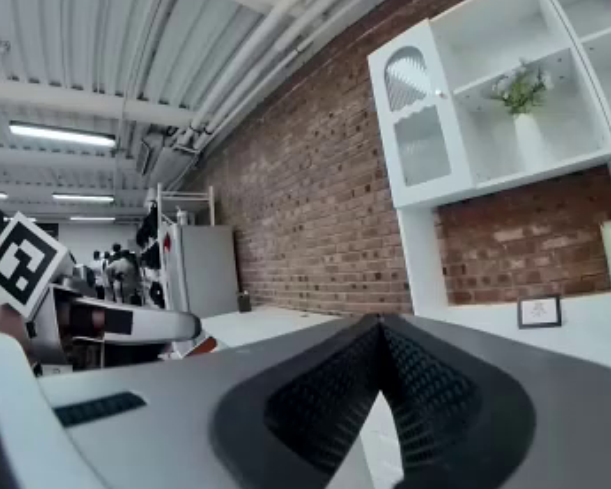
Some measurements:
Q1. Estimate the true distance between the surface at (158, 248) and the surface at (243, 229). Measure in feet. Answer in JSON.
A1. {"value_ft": 3.6}

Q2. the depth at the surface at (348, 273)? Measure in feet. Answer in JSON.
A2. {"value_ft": 5.4}

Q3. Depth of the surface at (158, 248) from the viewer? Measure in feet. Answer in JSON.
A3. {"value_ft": 10.1}

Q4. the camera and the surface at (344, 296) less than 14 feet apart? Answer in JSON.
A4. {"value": true}

